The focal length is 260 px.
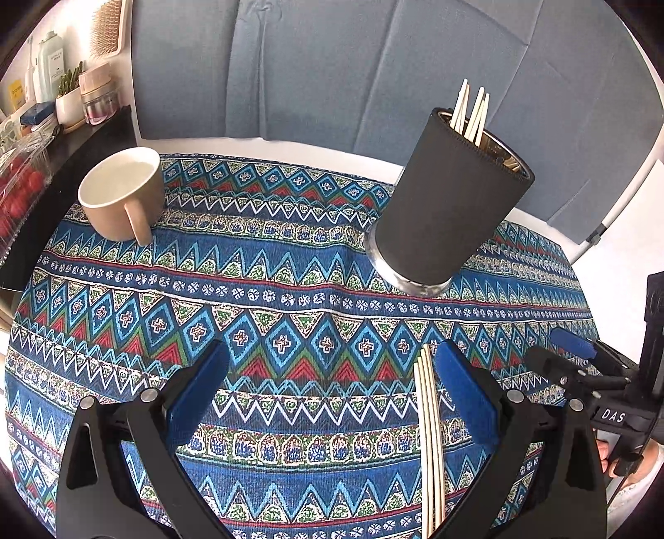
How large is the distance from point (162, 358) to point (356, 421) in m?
0.237

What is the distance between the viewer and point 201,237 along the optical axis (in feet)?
1.132

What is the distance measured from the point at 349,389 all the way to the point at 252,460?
14.0 cm

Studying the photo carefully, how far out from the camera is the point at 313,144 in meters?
0.510

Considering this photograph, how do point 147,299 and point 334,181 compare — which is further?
point 334,181

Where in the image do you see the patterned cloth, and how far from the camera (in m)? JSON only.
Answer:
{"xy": [270, 314], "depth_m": 0.307}

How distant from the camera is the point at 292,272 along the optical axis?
35.1cm

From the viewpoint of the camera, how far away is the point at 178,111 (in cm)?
39.5

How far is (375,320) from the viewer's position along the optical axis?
0.334 meters

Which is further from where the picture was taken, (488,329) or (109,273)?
(488,329)

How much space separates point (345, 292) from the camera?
1.140 ft

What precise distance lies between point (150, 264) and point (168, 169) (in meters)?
0.243

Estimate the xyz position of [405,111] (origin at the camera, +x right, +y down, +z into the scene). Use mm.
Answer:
(138, -292, 388)

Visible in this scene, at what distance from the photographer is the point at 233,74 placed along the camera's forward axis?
33.8cm

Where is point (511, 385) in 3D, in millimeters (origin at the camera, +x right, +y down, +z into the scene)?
(302, 190, 314)

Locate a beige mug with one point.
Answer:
[120,194]

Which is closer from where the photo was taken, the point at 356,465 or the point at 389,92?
the point at 356,465

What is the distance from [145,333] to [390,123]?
1.711 ft

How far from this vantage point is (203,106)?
393 mm
